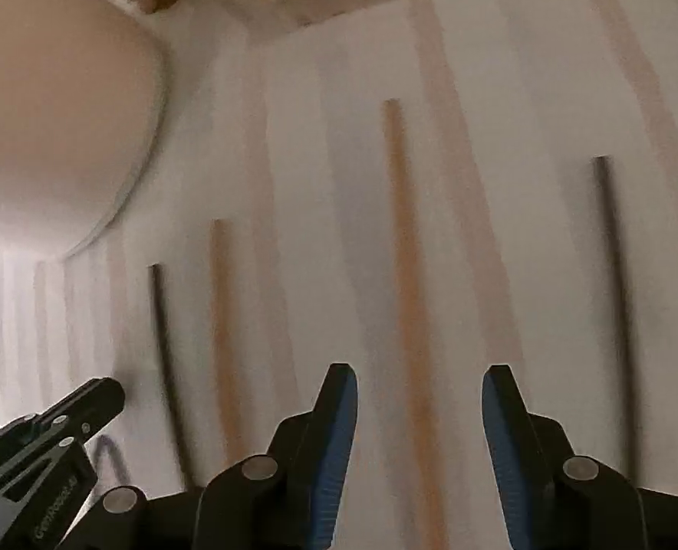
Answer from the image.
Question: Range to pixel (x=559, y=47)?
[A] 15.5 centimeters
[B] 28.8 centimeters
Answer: A

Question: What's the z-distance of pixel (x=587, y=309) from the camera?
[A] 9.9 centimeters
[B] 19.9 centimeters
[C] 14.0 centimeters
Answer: C

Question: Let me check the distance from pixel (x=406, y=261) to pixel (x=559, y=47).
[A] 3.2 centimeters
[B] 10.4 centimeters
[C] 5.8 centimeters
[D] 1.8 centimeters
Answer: B

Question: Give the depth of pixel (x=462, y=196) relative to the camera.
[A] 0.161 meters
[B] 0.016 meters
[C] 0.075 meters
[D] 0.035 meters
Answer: A

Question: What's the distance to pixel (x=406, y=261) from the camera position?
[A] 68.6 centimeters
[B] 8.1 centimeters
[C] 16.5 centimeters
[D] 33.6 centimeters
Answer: C

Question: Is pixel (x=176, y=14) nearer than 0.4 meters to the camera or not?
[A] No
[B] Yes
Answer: B

